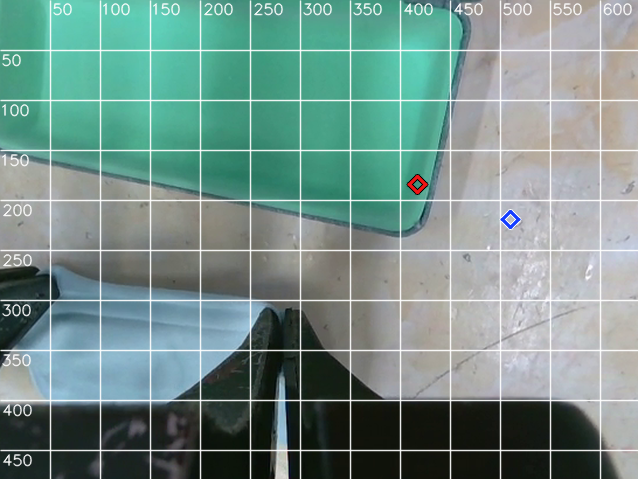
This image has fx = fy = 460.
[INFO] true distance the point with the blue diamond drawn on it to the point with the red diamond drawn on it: 3.3 centimetres.
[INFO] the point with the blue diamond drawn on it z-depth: 14.8 centimetres.
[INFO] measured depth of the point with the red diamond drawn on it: 14.0 centimetres.
